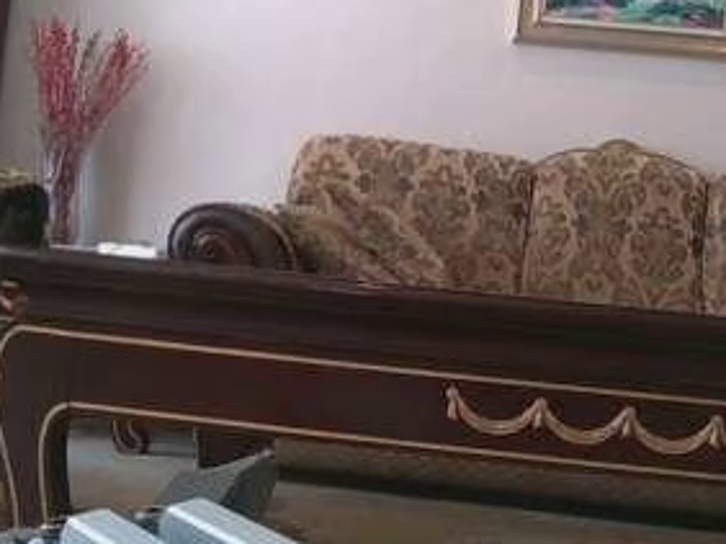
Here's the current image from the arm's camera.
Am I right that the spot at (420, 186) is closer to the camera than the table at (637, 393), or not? no
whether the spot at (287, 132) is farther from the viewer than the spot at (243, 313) yes
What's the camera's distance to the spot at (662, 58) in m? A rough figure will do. Around 3.2 metres.
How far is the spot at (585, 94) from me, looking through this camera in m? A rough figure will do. That's 3.3 metres.
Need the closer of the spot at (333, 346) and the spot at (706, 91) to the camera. Closer: the spot at (333, 346)
